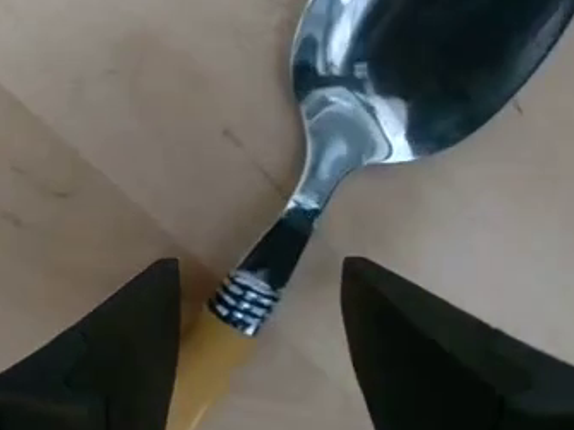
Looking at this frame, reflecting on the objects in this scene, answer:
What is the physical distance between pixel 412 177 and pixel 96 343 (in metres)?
0.072

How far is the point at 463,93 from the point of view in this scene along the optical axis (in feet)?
0.344

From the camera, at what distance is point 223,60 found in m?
0.099

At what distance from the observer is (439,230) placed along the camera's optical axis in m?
0.120

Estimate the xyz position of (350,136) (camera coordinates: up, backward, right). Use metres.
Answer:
(0.014, -0.103, 0.011)

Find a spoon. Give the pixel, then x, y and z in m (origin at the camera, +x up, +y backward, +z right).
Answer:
[406,62], at (0.027, -0.101, 0.021)

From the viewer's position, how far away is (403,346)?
0.272 ft

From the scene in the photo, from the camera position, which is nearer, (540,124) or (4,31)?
(4,31)

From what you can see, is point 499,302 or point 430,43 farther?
point 499,302

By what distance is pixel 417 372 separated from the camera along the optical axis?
8.0 centimetres

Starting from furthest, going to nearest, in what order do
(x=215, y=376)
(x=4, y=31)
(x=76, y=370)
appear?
(x=215, y=376), (x=4, y=31), (x=76, y=370)

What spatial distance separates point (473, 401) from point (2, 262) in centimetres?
8.1

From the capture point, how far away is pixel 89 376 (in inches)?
2.37

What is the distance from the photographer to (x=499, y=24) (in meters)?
0.103

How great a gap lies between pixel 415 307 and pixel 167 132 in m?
0.052

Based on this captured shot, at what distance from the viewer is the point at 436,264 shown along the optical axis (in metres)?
0.123

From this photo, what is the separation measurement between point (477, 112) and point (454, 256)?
0.032 meters

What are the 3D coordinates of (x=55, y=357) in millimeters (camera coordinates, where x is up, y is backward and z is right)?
(-17, -63, -27)
